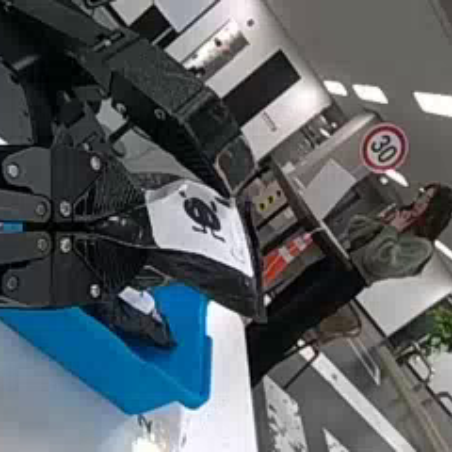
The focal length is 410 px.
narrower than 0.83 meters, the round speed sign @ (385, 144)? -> yes
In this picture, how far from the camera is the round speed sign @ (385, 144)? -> 361.5 centimeters
